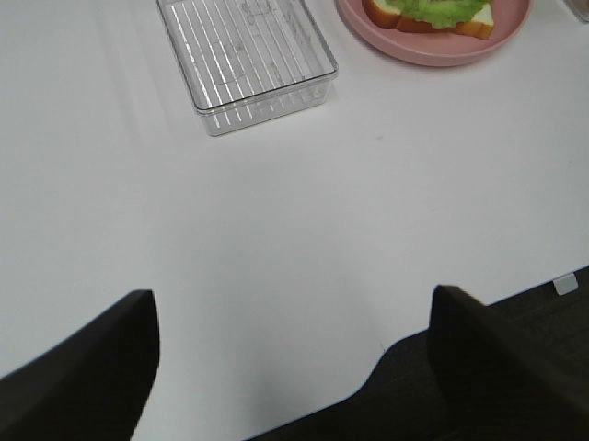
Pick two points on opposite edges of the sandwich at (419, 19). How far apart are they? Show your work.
Physical span ≈ 12.1 cm
Opposite edges: (371, 19), (492, 19)
Apparent span = 492 - 371 = 121 px
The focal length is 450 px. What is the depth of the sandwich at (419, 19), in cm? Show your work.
Distance from the camera = focal length * physical span / apparent span = 450 * 12.1 / 121 = 45.0 cm
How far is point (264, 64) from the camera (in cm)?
46.2
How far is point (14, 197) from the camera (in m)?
0.394
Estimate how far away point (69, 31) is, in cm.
46.8
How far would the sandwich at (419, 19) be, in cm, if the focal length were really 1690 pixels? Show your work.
Distance from the camera = focal length * physical span / apparent span = 1690 * 12.1 / 121 = 169.0 cm
